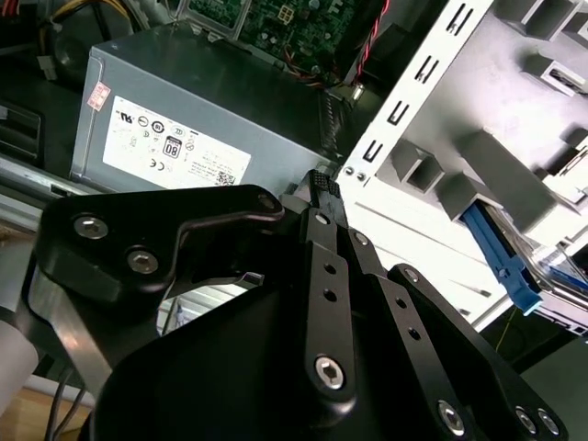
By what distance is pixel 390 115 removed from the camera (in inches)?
6.81

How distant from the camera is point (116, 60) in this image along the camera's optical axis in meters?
0.18

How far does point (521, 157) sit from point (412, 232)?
5.23 inches

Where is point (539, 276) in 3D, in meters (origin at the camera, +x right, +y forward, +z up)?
(0.184, 0.268, -0.043)

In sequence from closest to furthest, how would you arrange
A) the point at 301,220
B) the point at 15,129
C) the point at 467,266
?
the point at 301,220 < the point at 15,129 < the point at 467,266

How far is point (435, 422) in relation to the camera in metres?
0.06

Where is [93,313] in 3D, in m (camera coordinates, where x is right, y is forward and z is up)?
(-0.038, 0.069, -0.018)

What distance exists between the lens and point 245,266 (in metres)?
0.11

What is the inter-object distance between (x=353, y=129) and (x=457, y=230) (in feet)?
0.74

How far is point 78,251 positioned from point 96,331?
0.01 metres

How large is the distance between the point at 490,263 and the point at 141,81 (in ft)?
0.95

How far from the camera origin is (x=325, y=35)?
0.28 meters

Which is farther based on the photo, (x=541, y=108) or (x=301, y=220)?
(x=541, y=108)

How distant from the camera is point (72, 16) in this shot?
303 mm

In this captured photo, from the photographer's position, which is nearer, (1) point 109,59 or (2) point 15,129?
(1) point 109,59

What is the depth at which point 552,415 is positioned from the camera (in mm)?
82

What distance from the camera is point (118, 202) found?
0.08m

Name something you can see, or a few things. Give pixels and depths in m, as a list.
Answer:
- disk (501, 262): 0.289 m
